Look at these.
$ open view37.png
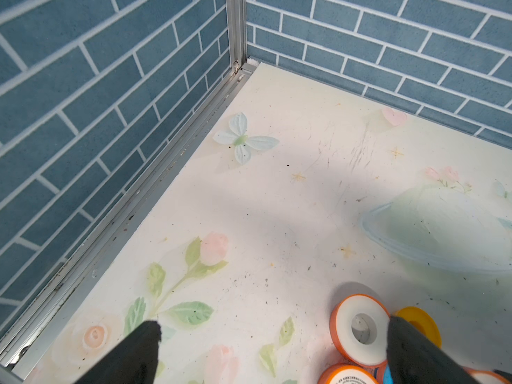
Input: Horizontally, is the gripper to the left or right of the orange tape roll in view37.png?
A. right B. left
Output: B
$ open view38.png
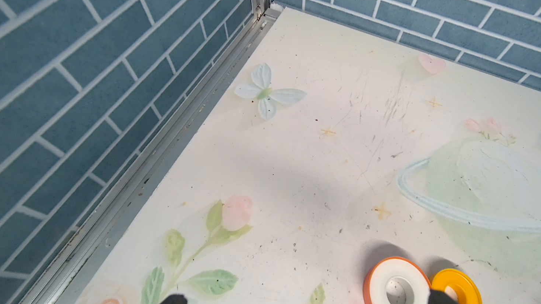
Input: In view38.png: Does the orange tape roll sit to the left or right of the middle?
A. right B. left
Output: A
